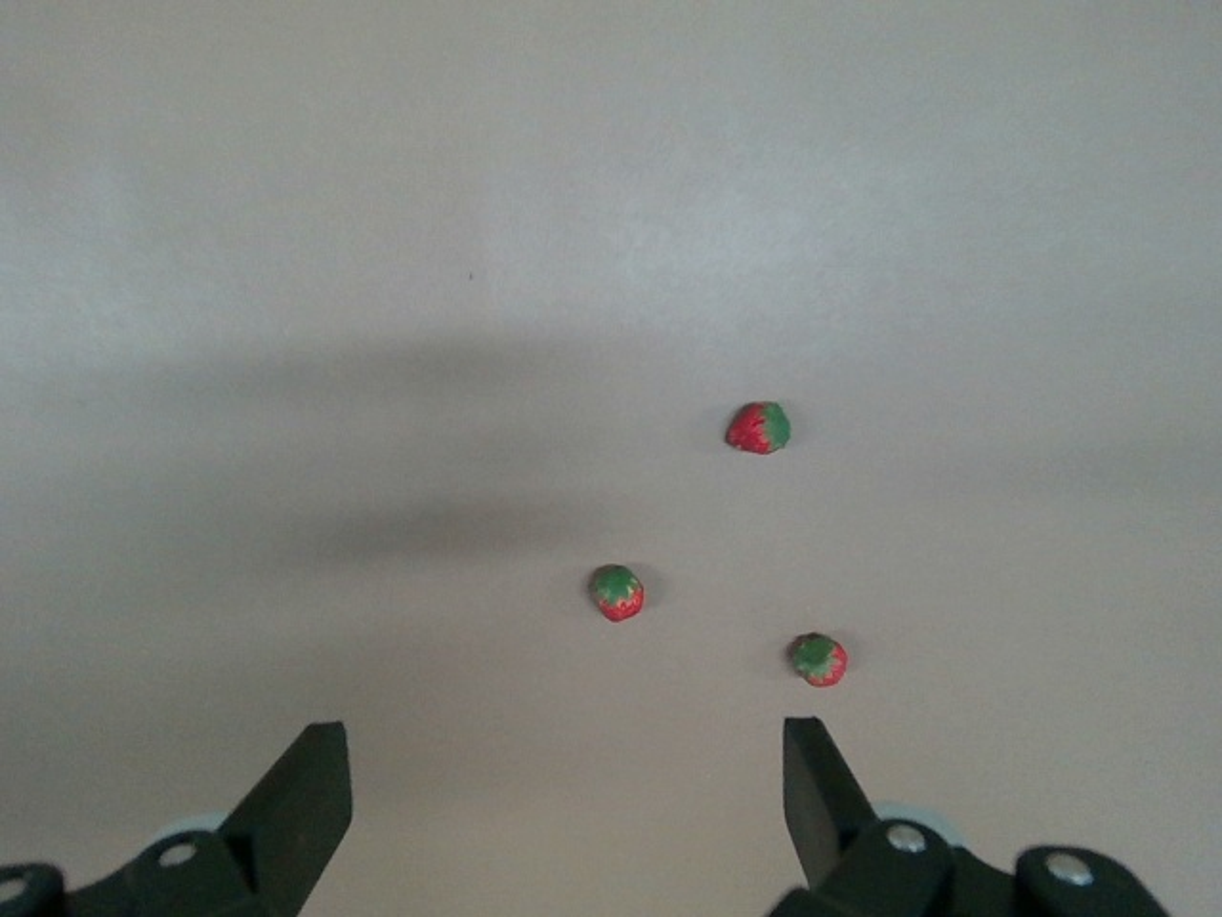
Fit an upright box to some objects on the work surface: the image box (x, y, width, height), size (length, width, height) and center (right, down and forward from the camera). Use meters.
- red strawberry: [726, 401, 64, 54], [0.034, 0.028, 0.026], [0.088, -0.020, 0.441] m
- red strawberry: [590, 565, 55, 58], [0.030, 0.029, 0.024], [0.004, 0.082, 0.464] m
- red strawberry: [790, 632, 60, 56], [0.030, 0.028, 0.026], [0.133, 0.128, 0.476] m

